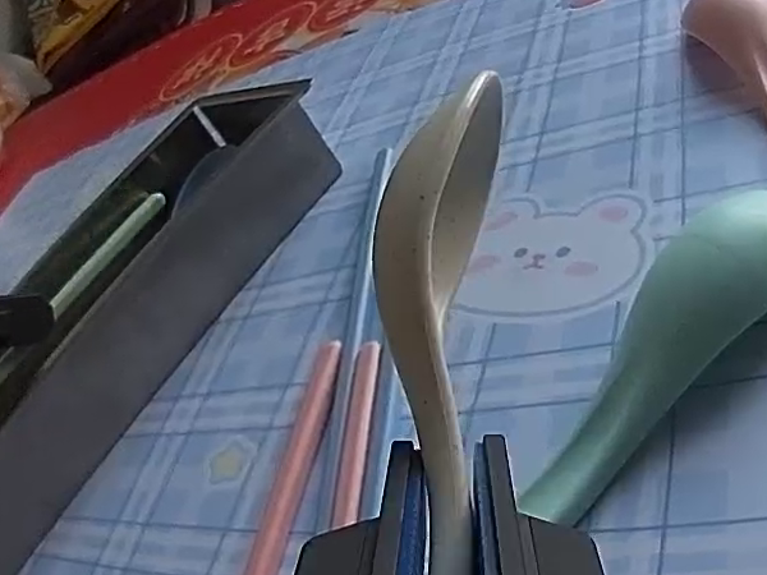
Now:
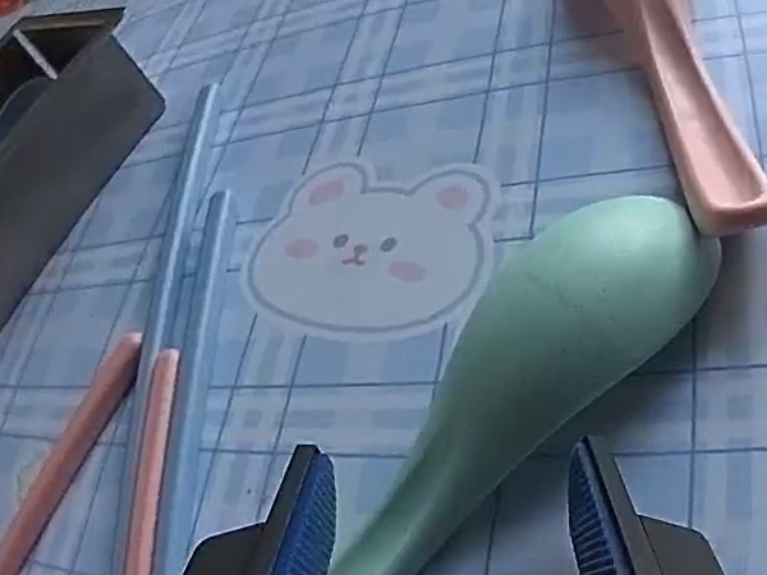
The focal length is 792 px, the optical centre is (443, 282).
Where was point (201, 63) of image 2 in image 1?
[371, 136]
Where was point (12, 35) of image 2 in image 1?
[189, 112]
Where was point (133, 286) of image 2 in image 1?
[326, 305]
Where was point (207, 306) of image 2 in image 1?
hidden
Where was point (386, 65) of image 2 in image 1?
[544, 126]
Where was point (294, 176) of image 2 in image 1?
hidden
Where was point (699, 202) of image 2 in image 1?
out of view
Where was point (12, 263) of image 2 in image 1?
[204, 292]
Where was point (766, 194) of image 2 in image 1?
out of view
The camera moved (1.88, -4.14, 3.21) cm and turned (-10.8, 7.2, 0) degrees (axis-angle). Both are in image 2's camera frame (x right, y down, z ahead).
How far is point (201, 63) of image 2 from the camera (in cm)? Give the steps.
Match in image 1: (371, 136)
Lens distortion: too large to triangulate
Depth ≈ 27.8 cm
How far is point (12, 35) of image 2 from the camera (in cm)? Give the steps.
Match in image 1: (189, 112)
Lens distortion: too large to triangulate
Depth ≈ 28.2 cm
